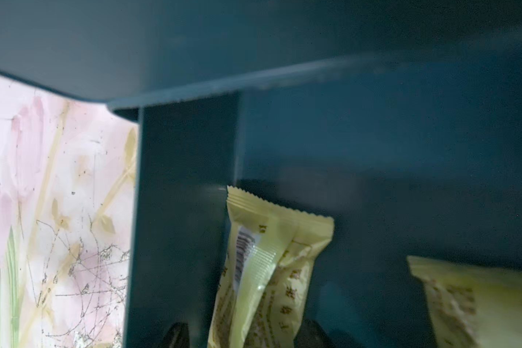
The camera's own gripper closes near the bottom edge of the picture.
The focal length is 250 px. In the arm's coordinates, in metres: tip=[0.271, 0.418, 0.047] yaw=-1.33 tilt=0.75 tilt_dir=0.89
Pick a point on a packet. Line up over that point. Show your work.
Packet: at (278, 239)
Going straight down, the gripper lands at: (242, 335)
Gap right in the picture ≈ 0.013 m
Gap up in the picture ≈ 0.035 m
Picture right, in the arm's axes = (cos(yaw), sin(yaw)) = (cos(-1.33), sin(-1.33)) = (0.238, -0.971)
Picture up, in the arm's axes = (-sin(yaw), cos(yaw)) = (0.971, 0.238)
Move = gap right × picture right + gap up × picture up = 0.013 × (0.238, -0.971) + 0.035 × (0.971, 0.238) = (0.037, -0.004) m
New position = tip + move = (0.271, 0.418) + (0.037, -0.004) = (0.308, 0.414) m
Distance to move = √(0.037² + (-0.004)²) = 0.037 m
Lined up already (within 0.02 m)? 0.037 ≥ 0.02, so no
